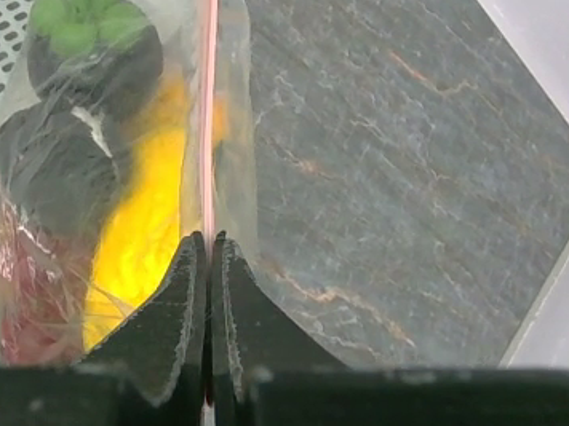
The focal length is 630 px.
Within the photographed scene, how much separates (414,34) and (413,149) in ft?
0.426

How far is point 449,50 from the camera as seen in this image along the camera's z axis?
2.241 ft

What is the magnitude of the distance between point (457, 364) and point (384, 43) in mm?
317

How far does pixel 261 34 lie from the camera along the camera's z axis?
1.821 feet

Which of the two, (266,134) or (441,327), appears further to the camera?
(441,327)

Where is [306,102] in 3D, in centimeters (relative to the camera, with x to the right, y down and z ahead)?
(1.9, -10.1, 56.7)

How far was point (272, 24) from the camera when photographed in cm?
56.4

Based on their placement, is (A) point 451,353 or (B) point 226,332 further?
(A) point 451,353

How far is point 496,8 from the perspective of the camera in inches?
28.75

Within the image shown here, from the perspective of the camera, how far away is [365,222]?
57.7 cm

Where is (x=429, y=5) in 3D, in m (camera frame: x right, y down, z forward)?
(0.156, -0.226, 0.680)

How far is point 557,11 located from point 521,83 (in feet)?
0.279

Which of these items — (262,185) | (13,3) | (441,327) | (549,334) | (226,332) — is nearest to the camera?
(226,332)

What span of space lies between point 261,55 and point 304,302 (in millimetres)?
219

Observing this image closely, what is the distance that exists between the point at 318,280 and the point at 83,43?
1.072 feet

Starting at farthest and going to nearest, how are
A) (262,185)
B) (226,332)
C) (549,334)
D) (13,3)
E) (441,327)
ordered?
1. (549,334)
2. (441,327)
3. (262,185)
4. (13,3)
5. (226,332)

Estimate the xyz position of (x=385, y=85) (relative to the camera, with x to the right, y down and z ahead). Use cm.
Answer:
(9.9, -12.7, 62.5)

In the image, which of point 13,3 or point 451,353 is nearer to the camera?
point 13,3

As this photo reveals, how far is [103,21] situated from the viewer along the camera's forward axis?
266mm

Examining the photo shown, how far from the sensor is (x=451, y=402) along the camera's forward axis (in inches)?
1.37

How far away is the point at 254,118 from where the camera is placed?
0.535 m

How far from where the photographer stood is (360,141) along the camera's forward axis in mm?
593

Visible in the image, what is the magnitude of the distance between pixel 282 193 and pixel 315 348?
1.488 feet
